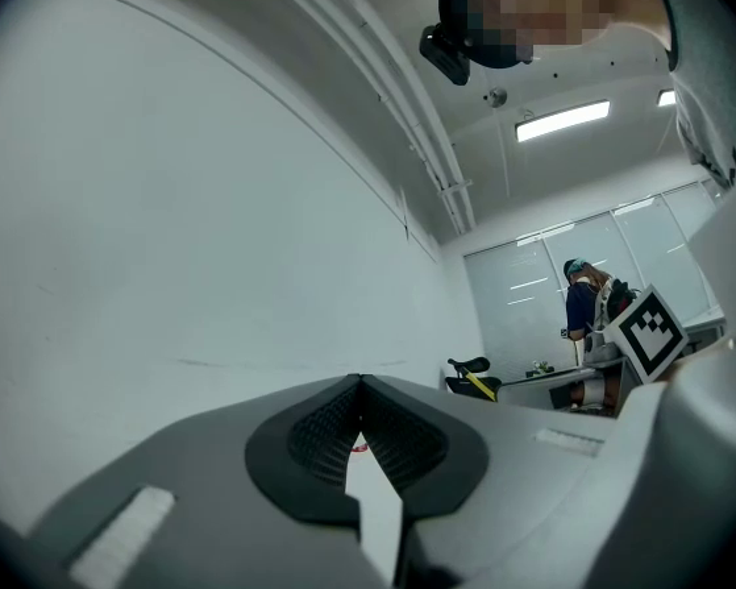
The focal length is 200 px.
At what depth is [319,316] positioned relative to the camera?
0.620 m

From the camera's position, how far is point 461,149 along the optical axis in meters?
2.143

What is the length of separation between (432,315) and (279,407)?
1631 millimetres

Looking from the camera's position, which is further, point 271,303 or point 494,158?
point 494,158

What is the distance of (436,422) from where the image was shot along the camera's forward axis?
67 millimetres

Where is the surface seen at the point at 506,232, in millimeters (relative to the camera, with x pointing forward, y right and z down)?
(2247, 1810, -786)

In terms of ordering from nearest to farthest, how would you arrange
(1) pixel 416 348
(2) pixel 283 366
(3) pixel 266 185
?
(2) pixel 283 366, (3) pixel 266 185, (1) pixel 416 348

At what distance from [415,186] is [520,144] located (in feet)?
5.285

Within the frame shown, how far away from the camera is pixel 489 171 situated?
2.434m

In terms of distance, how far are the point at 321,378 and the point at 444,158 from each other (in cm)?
195.3

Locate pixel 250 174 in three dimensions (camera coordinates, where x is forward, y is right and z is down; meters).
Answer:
(0.483, -0.351, -0.361)

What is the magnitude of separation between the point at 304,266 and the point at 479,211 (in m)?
2.811

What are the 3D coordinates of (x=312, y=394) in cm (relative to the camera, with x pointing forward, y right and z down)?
(8.8, -2.6, 4.9)

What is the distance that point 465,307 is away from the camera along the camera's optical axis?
2336 millimetres

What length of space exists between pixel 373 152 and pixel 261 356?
1699 mm

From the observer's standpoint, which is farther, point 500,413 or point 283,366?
point 283,366

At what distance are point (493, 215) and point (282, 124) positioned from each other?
275.1cm

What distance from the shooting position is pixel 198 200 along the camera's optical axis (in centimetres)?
35.2

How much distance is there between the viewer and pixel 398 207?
152.6 centimetres

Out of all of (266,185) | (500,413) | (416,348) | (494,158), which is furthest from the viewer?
(494,158)

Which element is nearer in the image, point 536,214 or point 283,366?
point 283,366

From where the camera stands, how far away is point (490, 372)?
6.822 feet

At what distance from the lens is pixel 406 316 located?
1.160 m
